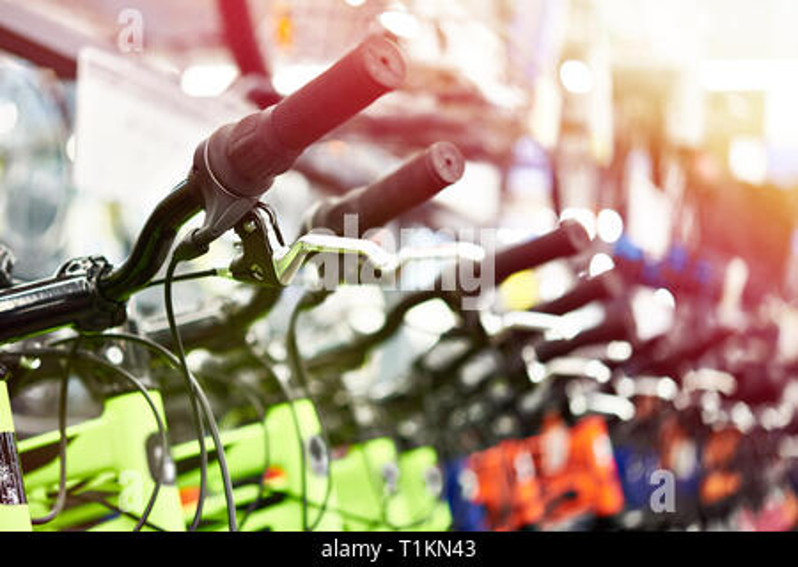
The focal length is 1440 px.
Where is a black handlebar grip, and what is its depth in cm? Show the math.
Location: (302, 117)
Endpoints: (217, 178), (399, 52)
Apparent size = sqrt((399 - 217)^2 + (178 - 52)^2) = 221 px
Physical size ≈ 12.2 cm
Distance = focal length * physical size / apparent size = 1440 * 12.2 / 221 = 79.5 cm
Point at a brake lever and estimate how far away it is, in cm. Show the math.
Location: (293, 257)
Endpoints: (242, 250), (485, 256)
Apparent size = sqrt((485 - 242)^2 + (256 - 250)^2) = 243 px
Physical size ≈ 14.3 cm
Distance = focal length * physical size / apparent size = 1440 * 14.3 / 243 = 84.7 cm
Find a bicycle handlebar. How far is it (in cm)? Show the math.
Location: (392, 192)
Endpoints: (307, 231), (463, 158)
Apparent size = sqrt((463 - 307)^2 + (231 - 158)^2) = 172 px
Physical size ≈ 11.3 cm
Distance = focal length * physical size / apparent size = 1440 * 11.3 / 172 = 94.6 cm
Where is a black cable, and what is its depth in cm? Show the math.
Location: (195, 413)
Endpoints: (171, 261), (234, 530)
Apparent size = sqrt((234 - 171)^2 + (530 - 261)^2) = 276 px
Physical size ≈ 17.7 cm
Distance = focal length * physical size / apparent size = 1440 * 17.7 / 276 = 92.3 cm
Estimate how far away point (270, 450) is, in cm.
123.7
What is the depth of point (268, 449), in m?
1.199
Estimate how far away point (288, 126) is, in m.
0.790
